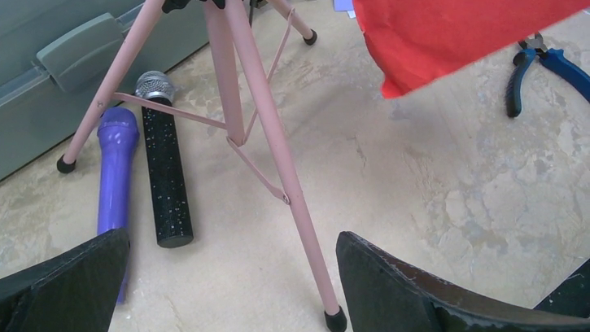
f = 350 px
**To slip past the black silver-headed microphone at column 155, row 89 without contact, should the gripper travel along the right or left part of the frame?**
right

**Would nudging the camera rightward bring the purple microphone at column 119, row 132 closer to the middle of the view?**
no

